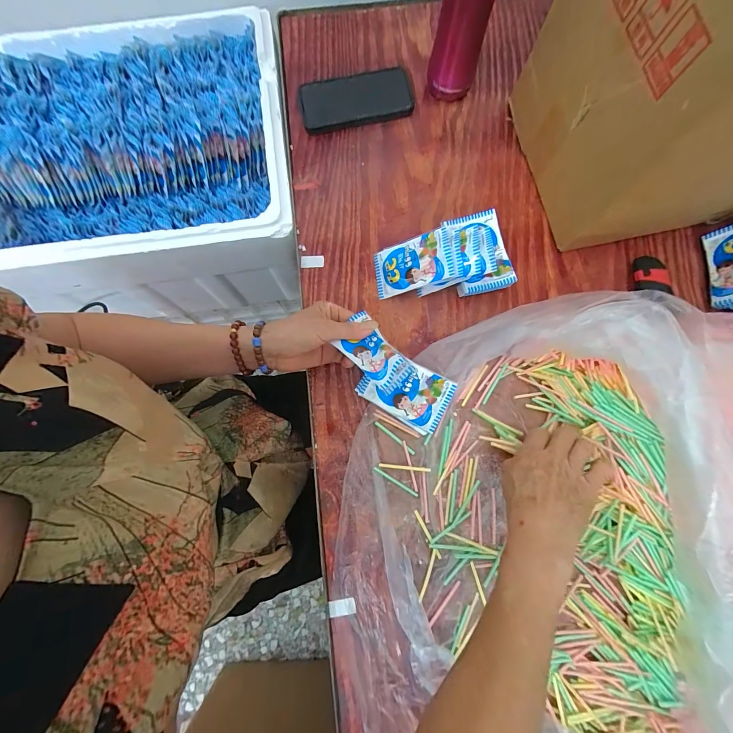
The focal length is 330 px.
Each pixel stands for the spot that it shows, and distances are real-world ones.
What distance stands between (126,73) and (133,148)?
139mm

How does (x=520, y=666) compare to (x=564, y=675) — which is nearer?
(x=520, y=666)

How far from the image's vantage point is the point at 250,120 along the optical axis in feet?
1.644

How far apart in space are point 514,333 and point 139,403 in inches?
15.07

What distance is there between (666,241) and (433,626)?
0.596 metres

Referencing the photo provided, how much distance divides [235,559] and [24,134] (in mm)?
713

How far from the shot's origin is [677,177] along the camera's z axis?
0.326 meters

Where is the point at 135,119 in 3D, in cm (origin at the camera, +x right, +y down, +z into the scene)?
(-37.4, -39.9, 52.8)

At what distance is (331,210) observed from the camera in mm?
472

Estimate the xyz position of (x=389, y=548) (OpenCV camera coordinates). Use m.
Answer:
(0.027, 0.216, 0.388)

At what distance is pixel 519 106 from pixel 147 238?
0.564m

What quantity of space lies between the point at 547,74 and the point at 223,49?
506 millimetres

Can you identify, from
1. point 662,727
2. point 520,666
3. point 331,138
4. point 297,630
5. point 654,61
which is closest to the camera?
point 520,666

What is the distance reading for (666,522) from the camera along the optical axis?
1.191 feet

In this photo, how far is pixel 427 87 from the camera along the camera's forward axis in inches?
19.79

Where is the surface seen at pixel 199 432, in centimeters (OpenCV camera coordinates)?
(-15.9, 6.3, 31.2)

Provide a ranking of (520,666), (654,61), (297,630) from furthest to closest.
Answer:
(297,630) > (654,61) > (520,666)

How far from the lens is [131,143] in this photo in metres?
0.528

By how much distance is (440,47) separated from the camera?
0.454m

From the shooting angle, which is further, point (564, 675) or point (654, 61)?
point (564, 675)

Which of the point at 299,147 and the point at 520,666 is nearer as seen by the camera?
the point at 520,666

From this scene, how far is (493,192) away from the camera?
47.7 cm

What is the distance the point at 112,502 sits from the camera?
0.217 metres
